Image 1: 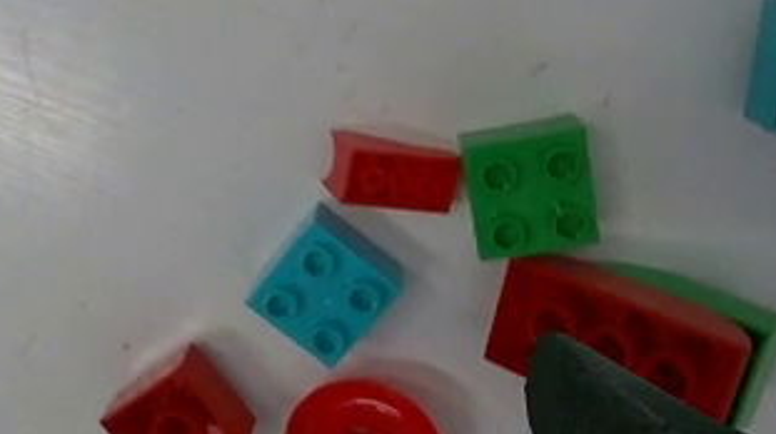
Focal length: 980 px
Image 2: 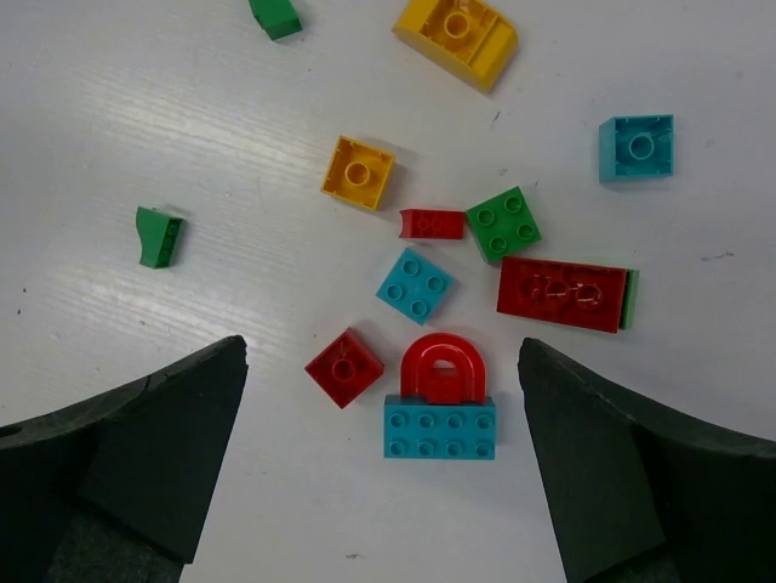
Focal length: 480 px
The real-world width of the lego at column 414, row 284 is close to 3 centimetres.
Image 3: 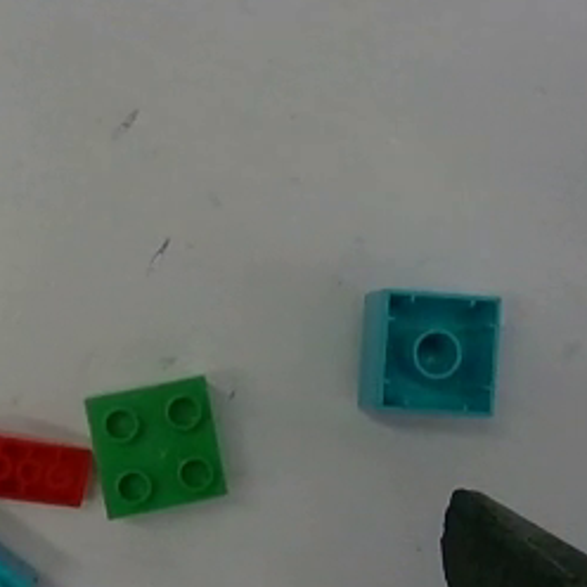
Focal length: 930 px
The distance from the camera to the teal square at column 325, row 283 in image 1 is 27 centimetres.
